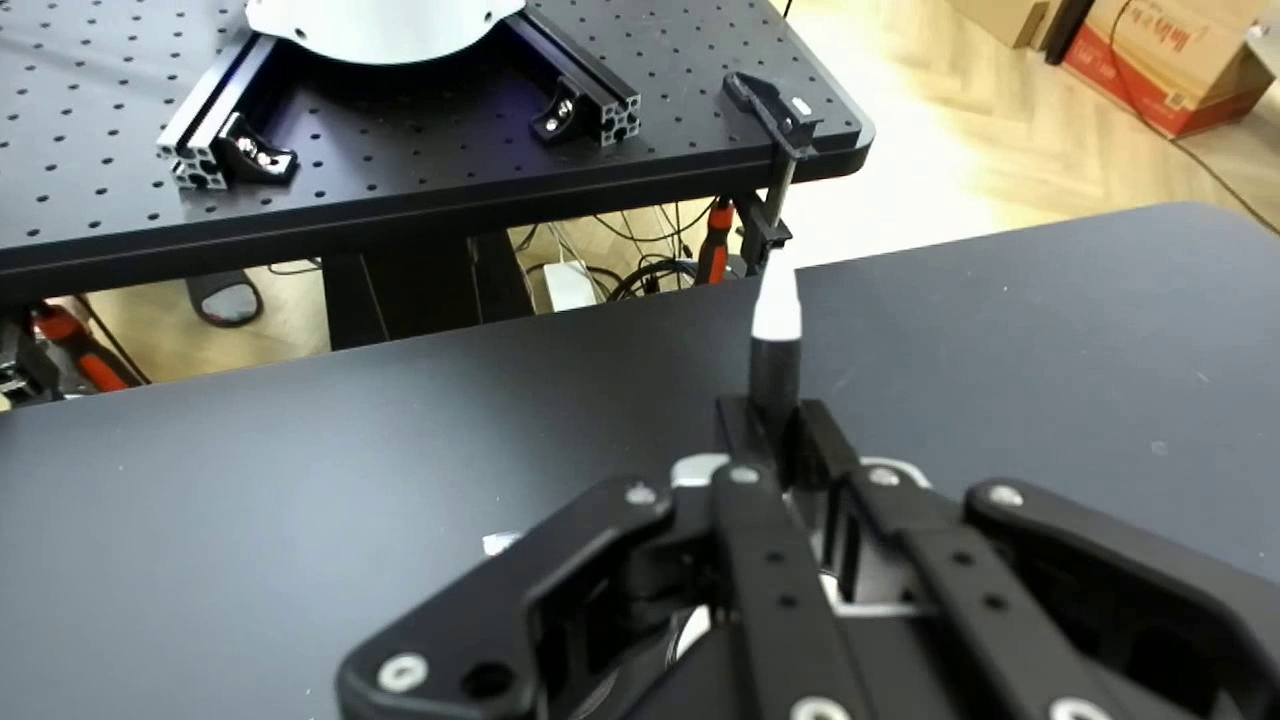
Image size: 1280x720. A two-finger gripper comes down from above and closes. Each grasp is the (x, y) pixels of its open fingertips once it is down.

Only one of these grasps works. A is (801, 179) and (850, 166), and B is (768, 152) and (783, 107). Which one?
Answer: B

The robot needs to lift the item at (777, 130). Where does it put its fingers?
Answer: [[768, 153], [819, 137]]

